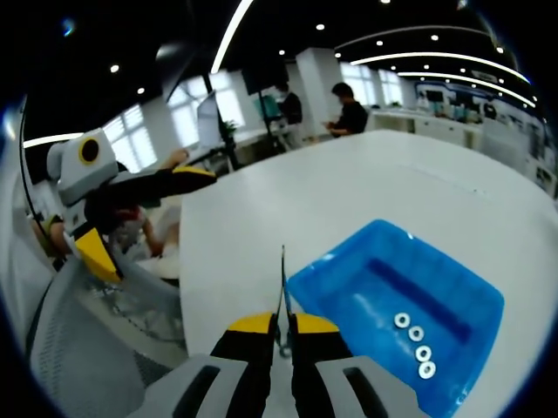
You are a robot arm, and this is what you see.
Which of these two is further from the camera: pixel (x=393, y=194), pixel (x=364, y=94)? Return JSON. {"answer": "pixel (x=364, y=94)"}
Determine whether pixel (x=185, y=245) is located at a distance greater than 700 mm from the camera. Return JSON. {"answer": false}
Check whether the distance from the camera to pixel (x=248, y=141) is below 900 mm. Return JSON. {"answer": false}
